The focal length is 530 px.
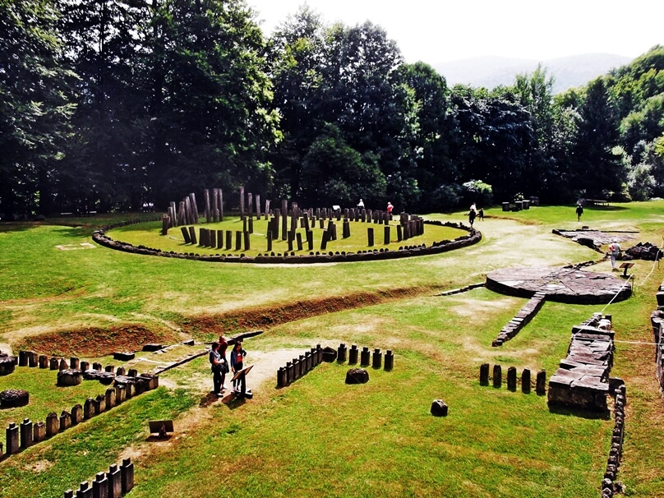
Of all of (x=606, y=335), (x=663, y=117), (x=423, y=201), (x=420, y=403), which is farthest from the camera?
(x=663, y=117)

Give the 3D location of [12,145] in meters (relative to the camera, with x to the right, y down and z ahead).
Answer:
(-22.88, -7.39, 37.88)

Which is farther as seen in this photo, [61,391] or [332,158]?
[332,158]

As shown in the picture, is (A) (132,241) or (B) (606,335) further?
(A) (132,241)

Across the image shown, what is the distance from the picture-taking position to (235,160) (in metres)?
46.5

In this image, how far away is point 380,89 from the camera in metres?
52.9

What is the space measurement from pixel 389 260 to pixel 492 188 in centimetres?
3597

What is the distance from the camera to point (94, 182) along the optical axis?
43812mm

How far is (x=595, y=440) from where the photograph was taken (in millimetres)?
9742

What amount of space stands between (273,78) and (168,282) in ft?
128

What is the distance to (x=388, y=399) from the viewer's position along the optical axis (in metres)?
11.5

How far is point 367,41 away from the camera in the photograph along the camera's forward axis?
54.9 metres

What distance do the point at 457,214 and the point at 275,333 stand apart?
3460cm

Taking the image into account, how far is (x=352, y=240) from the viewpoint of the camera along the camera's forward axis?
105 ft

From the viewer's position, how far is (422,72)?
5831 centimetres

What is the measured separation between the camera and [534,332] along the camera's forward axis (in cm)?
1606

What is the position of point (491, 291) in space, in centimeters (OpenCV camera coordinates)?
(640, 170, 2117)

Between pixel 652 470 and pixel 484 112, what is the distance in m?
55.0

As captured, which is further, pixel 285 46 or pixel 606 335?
pixel 285 46

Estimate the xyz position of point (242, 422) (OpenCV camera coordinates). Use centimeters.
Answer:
(-181, 353, 1073)

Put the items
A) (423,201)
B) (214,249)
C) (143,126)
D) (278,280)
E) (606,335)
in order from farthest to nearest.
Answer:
(423,201) > (143,126) > (214,249) > (278,280) > (606,335)

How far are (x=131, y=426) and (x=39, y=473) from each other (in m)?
1.90

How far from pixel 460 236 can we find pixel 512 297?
1412 centimetres
